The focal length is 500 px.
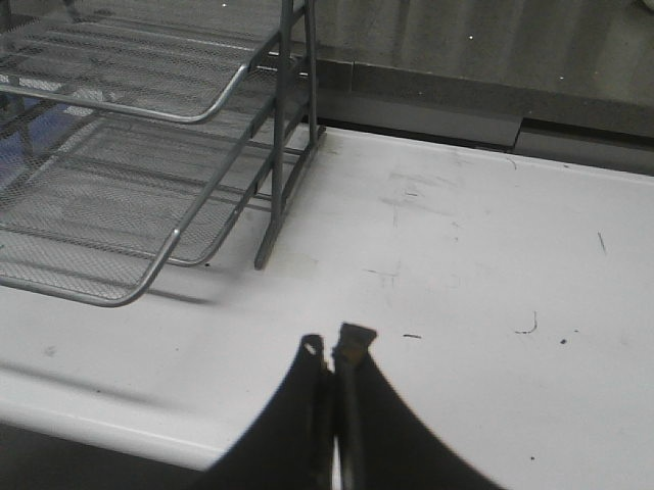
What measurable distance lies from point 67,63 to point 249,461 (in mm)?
457

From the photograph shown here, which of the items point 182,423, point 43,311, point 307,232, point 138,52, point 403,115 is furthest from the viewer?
point 403,115

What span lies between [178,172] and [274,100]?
0.177 m

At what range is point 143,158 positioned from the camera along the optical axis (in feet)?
1.897

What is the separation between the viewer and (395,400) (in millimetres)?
83

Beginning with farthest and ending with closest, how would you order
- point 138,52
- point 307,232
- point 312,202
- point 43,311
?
point 312,202 → point 307,232 → point 138,52 → point 43,311

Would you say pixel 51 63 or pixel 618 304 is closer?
pixel 51 63

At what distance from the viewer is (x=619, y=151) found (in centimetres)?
64.3

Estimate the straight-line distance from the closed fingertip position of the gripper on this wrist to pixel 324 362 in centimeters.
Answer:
2.0

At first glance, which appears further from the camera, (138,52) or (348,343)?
(138,52)

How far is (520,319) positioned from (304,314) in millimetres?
192

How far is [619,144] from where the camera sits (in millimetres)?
637

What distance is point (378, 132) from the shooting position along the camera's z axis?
690 mm

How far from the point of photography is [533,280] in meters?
0.490

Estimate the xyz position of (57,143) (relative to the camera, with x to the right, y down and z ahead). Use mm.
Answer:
(-299, -101, 571)

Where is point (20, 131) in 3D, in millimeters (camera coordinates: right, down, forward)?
(-313, -106, 524)

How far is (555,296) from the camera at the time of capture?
1.557 ft

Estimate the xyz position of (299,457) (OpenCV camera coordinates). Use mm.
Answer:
(-3, 30, 67)

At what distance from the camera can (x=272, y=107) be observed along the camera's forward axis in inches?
17.58

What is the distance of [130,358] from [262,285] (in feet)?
0.413

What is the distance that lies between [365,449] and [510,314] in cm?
41.8

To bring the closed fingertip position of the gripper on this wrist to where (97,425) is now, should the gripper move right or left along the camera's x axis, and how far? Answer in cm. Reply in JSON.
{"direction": "left", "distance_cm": 15.9}

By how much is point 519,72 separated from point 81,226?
542mm

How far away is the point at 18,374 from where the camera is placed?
375 millimetres

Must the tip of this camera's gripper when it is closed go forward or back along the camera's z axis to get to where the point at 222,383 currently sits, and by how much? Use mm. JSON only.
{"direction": "forward", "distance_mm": 263}

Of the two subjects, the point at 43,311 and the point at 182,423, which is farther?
the point at 43,311

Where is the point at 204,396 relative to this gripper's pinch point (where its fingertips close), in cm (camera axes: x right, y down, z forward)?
(-9.0, 8.8, 25.4)
